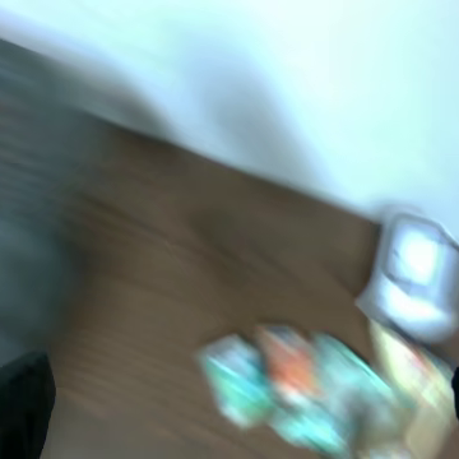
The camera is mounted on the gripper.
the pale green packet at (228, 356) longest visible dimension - 10.1 centimetres
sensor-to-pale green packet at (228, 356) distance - 48.6 centimetres
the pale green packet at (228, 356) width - 6.3 centimetres
